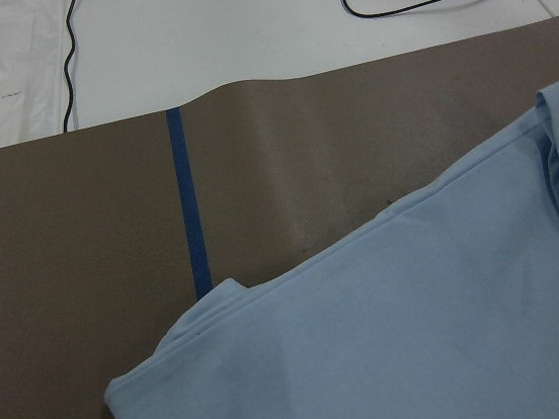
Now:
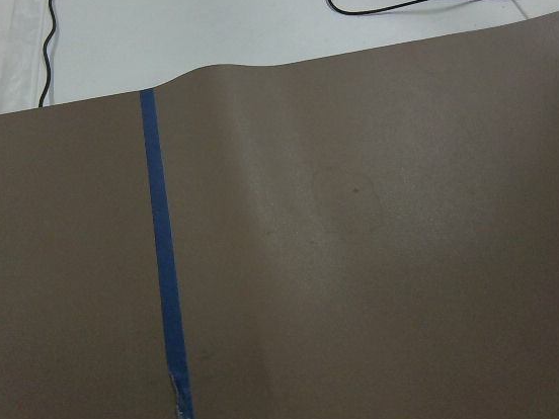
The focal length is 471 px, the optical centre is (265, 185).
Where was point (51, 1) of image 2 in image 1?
[68, 20]
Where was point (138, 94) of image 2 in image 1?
[164, 114]
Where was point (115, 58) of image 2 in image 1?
[135, 74]
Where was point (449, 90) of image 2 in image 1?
[477, 95]
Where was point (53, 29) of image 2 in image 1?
[72, 49]
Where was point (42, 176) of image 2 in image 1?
[75, 201]
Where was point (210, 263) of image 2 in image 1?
[246, 283]
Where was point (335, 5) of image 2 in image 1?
[352, 8]
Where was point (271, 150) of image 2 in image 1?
[301, 165]
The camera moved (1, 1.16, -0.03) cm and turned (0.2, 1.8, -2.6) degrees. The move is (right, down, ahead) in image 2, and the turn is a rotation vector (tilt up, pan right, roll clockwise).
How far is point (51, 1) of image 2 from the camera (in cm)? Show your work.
In image 1: (68, 20)
Lens distortion: small
Without the rotation = (68, 20) rotated by (-0.2, -1.8, 2.6) degrees = (58, 10)
Parallax in y = 10 − 1 = 9 px, too small to triangulate
Depth by eye ≈ 56.0 cm
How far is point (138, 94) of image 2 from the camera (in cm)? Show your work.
In image 1: (164, 114)
Lens distortion: small
Without the rotation = (164, 114) rotated by (-0.2, -1.8, 2.6) degrees = (152, 110)
Parallax in y = 110 − 94 = 16 px
Pixels from centre = 110 − 185 = -75 px
Depth = (focal length × move down − pixels from centre × move ahead) ÷ parallax = (471 × 1.16 − (-75) × (-0.03)) ÷ 16 = (546.36 − 2.25) ÷ 16 = 544.11 ÷ 16 = 34.0 cm
